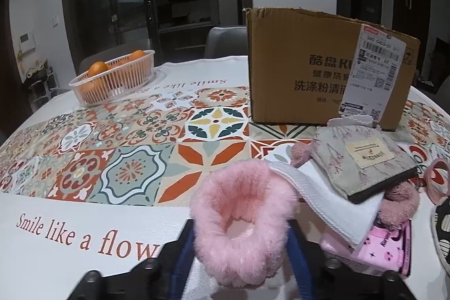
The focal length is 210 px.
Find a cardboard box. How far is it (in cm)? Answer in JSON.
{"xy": [295, 46], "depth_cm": 19.6}
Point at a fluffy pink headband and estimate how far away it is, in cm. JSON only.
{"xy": [246, 191], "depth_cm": 14.1}
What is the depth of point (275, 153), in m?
0.229
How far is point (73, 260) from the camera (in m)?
0.132
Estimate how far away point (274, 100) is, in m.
0.246
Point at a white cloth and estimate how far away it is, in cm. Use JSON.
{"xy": [351, 220], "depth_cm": 11.9}
